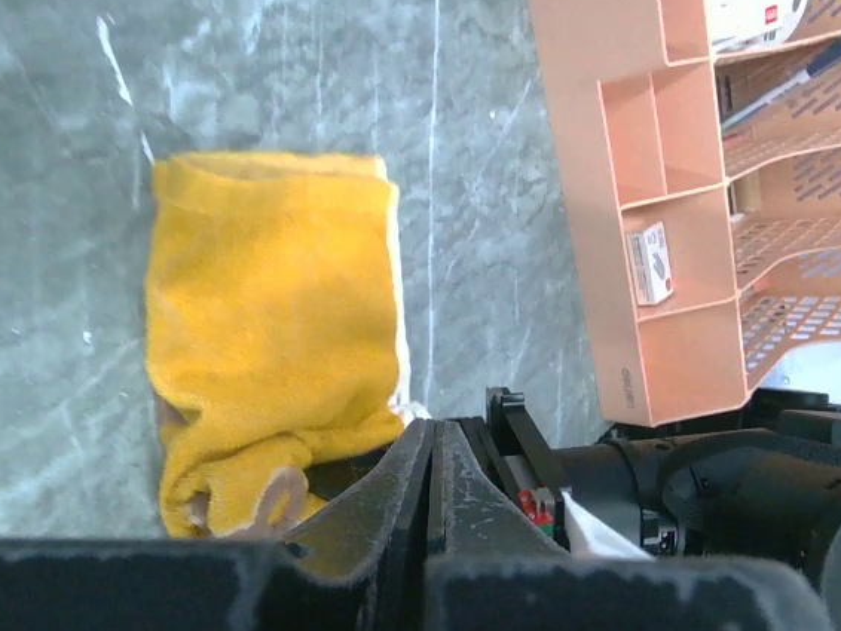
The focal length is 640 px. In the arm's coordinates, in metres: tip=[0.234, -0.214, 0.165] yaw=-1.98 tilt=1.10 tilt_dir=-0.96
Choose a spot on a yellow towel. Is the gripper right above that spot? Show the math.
Yellow towel: pixel (272, 319)
Where the gripper would land: (183, 387)
Gap right in the picture ≈ 0.037 m
Gap up in the picture ≈ 0.027 m
Picture right, in the arm's axes = (cos(yaw), sin(yaw)) = (cos(-1.98), sin(-1.98)) = (-0.398, -0.917)
Picture up, in the arm's axes = (-sin(yaw), cos(yaw)) = (0.917, -0.398)
Move = gap right × picture right + gap up × picture up = 0.037 × (-0.398, -0.917) + 0.027 × (0.917, -0.398) = (0.010, -0.045) m
Goal = tip + move = (0.234, -0.214) + (0.010, -0.045) = (0.244, -0.259) m
Distance to move = √(0.010² + (-0.045)²) = 0.046 m
Lined up (within 0.02 m)? 0.046 ≥ 0.02, so no
